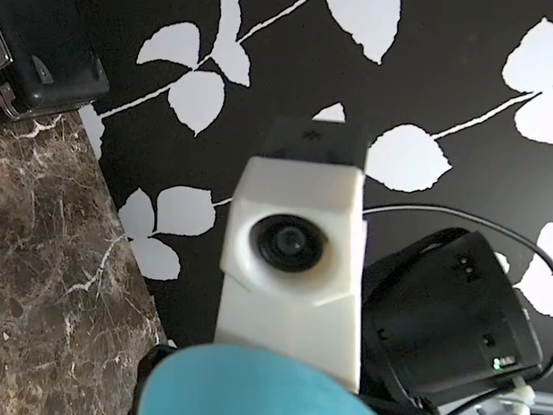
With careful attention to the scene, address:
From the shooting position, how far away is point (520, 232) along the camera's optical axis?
73.7 centimetres

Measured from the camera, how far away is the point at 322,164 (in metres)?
0.132

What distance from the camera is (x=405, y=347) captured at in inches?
8.49

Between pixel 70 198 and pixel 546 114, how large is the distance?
55.8 centimetres

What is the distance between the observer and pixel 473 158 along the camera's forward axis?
28.57 inches

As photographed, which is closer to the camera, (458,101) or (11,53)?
(11,53)

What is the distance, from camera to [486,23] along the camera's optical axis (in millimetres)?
699

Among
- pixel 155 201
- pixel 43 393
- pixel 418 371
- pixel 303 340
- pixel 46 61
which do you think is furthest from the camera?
pixel 155 201

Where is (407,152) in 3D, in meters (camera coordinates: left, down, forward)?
(-0.153, -0.061, 0.726)

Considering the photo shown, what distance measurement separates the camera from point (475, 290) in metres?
0.213

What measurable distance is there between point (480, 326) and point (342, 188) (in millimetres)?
110

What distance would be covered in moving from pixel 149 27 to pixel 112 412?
481 mm

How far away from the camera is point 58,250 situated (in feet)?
1.576

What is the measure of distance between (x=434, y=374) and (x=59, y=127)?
501mm

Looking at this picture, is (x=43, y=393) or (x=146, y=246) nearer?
(x=43, y=393)

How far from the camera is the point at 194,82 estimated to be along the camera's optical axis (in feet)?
2.362

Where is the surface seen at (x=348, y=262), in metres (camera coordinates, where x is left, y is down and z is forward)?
(-0.016, 0.013, 0.132)

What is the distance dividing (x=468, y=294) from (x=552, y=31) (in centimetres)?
57.2

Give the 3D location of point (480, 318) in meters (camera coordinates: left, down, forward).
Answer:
(-0.071, 0.039, 0.211)

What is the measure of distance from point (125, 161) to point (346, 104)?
307 mm

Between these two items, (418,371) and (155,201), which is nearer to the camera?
(418,371)

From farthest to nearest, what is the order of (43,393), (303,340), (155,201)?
(155,201), (43,393), (303,340)

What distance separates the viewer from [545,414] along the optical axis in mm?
327
